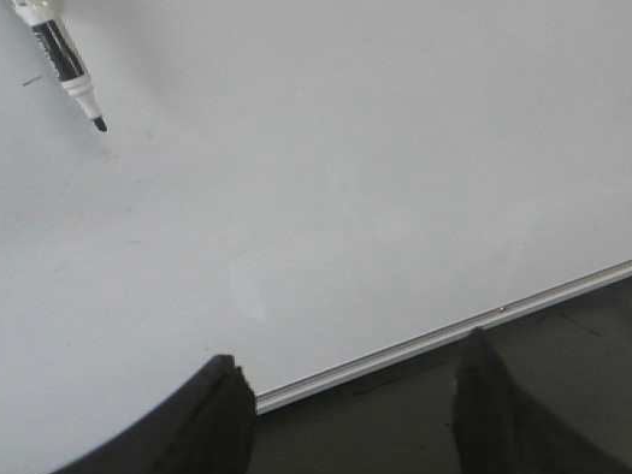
**Would the marker at (68, 65) be too far for the gripper if its fingertips can move just 40cm?**
No.

**quick one: in the image, would the marker at (68, 65) go down or up to get to the whiteboard at (324, 181)?**
Down.

**If the robot picked up the whiteboard at (324, 181), would it need to carry it left or right to reach the marker at (68, 65)?**
Left.

